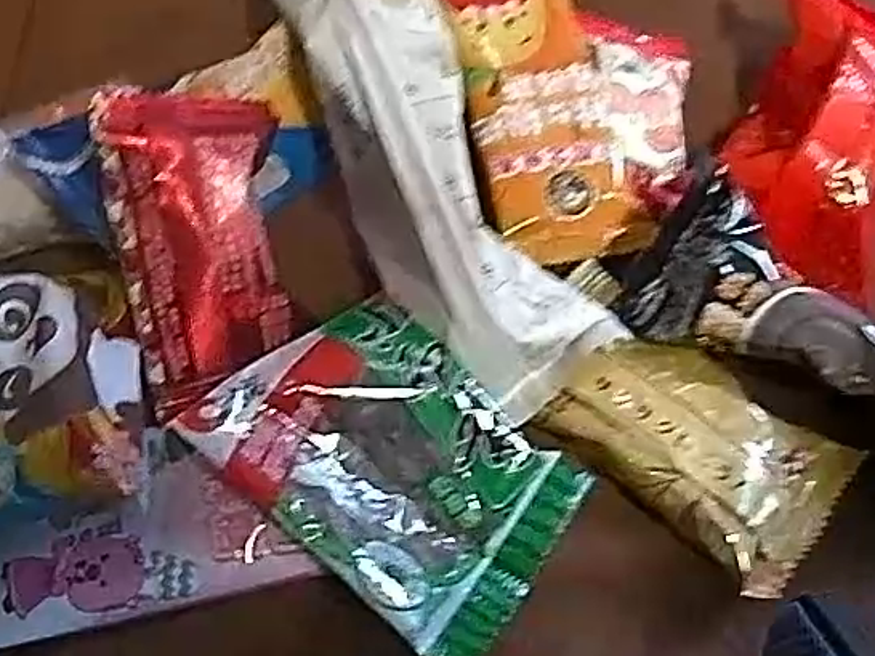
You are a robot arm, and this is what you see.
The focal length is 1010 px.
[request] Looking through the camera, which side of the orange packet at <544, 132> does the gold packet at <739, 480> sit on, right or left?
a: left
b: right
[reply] b
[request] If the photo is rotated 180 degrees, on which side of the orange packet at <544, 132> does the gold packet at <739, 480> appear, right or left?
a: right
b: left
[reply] b
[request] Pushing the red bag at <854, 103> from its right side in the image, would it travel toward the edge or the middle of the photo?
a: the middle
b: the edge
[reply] a
